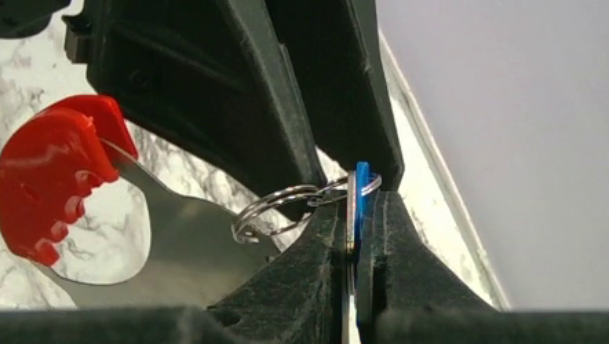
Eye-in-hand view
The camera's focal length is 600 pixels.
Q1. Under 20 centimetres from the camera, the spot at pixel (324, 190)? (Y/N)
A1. Y

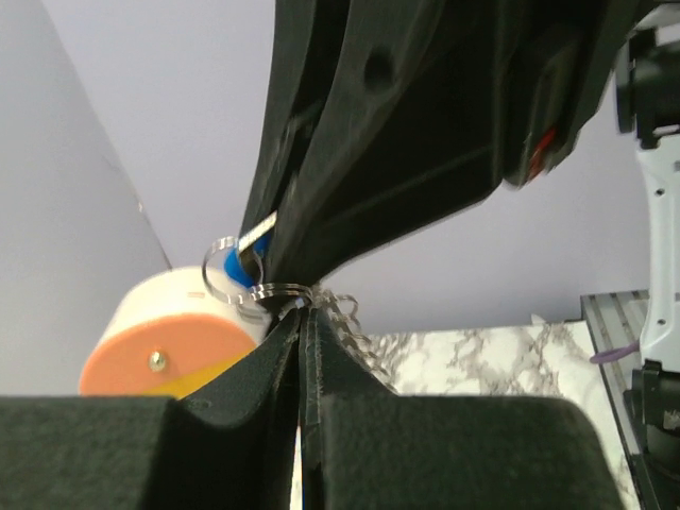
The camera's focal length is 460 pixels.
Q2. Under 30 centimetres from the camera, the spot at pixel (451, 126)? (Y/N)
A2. Y

